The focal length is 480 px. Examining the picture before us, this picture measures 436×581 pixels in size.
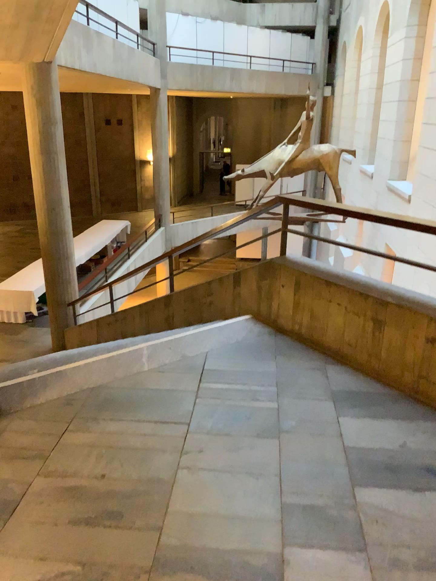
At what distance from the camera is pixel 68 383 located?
2803mm

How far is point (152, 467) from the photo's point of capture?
2139 mm

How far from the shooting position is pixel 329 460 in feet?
7.17

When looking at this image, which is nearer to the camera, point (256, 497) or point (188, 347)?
point (256, 497)

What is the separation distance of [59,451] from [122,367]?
31.7 inches

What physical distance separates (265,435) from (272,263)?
1550 millimetres

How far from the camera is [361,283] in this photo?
299cm

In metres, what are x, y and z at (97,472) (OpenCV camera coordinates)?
(-0.52, 0.82, 2.12)

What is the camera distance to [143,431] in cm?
238

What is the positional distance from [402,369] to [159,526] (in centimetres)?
163

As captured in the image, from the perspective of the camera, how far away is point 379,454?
222 cm

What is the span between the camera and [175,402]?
263 centimetres

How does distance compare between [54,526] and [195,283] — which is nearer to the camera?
[54,526]

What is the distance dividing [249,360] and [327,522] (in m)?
1.32

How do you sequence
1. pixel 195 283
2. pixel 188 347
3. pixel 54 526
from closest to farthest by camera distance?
pixel 54 526 < pixel 188 347 < pixel 195 283

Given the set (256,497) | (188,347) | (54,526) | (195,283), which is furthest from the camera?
(195,283)

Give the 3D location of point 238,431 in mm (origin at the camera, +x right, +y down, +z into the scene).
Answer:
(105, 725, 2387)

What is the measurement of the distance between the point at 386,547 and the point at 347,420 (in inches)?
30.3

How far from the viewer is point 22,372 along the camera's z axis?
2.81m

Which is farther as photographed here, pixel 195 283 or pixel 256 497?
pixel 195 283

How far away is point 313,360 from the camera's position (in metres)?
3.10

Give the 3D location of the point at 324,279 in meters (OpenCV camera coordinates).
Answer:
(0.71, -0.03, 3.20)

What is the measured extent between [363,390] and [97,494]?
5.09 ft
